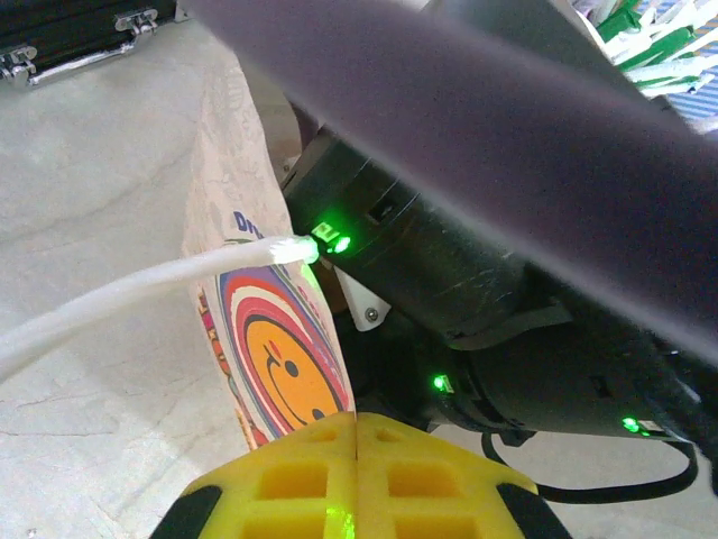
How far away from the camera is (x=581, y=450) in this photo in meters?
0.47

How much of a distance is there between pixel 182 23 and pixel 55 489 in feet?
1.23

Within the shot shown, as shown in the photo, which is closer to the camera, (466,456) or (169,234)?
(466,456)

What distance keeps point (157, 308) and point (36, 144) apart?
0.14 m

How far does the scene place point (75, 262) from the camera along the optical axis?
0.986ft

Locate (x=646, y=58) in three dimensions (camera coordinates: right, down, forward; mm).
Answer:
(262, -188, 388)

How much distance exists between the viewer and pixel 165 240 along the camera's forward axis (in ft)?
1.09

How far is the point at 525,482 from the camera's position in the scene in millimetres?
64

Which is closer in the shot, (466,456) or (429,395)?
(466,456)

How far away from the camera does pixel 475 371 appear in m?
0.14

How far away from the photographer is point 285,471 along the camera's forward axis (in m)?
0.07

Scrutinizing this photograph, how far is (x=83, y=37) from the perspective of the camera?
0.32m

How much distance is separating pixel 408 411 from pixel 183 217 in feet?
0.80

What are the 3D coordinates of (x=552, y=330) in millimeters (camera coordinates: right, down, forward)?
(55, 16, 120)

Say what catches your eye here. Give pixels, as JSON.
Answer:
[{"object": "smiley-printed paper", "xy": [270, 359]}]

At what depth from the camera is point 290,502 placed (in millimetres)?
60

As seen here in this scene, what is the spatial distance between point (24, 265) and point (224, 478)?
29.7 cm

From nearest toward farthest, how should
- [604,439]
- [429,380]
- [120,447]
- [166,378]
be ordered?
[429,380], [120,447], [166,378], [604,439]
